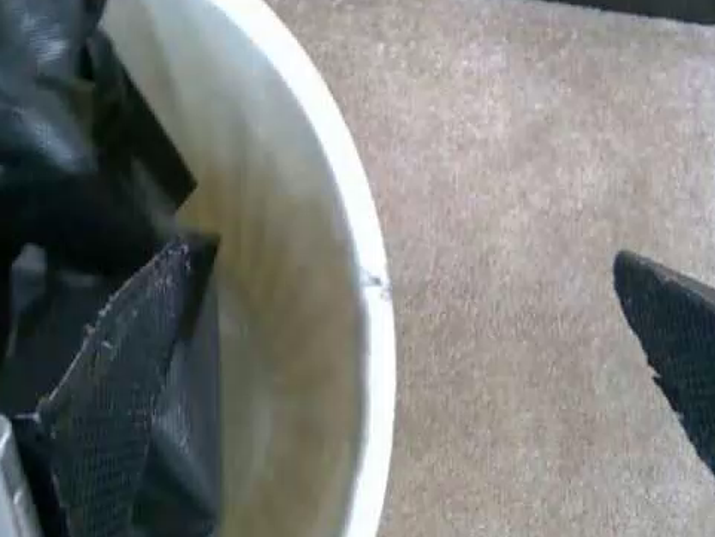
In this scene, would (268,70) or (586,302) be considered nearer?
(268,70)

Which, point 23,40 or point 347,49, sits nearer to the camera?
point 23,40

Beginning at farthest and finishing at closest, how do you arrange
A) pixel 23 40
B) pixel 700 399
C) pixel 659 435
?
pixel 659 435, pixel 23 40, pixel 700 399

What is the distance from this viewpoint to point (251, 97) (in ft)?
0.682

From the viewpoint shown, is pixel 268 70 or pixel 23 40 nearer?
pixel 23 40

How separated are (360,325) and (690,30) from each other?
0.608m

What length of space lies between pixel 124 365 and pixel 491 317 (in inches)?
16.99

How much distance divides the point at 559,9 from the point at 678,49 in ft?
0.500

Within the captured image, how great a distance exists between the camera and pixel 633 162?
1.762 feet

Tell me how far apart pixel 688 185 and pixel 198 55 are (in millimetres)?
554

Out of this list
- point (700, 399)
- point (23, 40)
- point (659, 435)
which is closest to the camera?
point (700, 399)

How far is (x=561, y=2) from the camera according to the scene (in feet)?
1.808

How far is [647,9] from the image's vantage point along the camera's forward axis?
56.5 centimetres

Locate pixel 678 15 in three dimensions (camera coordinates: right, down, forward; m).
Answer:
(0.382, -0.226, 0.575)

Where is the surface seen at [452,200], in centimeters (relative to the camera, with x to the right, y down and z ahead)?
(9.6, -5.2, 49.2)

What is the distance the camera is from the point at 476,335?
474 mm

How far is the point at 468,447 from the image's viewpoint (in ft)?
1.490

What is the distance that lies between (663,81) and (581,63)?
0.103 metres

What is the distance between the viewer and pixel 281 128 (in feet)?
0.673

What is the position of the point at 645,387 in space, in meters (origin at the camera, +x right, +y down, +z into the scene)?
(0.290, 0.089, 0.496)

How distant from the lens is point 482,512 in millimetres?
446

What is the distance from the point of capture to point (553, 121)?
528 mm

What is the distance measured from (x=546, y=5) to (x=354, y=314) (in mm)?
485
